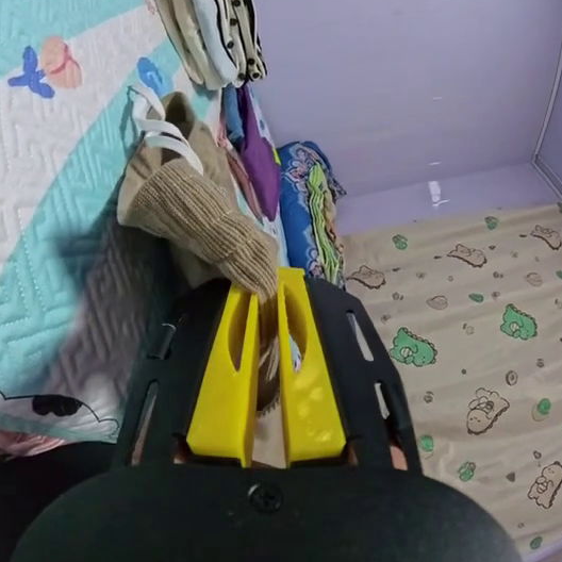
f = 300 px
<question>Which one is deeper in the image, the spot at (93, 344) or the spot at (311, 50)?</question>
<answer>spot at (311, 50)</answer>
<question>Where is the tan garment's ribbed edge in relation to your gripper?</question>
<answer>Between the gripper's jaws</answer>
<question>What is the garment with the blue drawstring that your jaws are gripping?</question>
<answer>Its drawstring is white, not blue; it's a tan garment.</answer>
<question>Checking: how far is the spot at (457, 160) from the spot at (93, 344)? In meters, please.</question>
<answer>2.62</answer>
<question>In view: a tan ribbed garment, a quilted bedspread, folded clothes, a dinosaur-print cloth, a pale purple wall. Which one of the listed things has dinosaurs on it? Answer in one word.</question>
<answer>Cloth</answer>
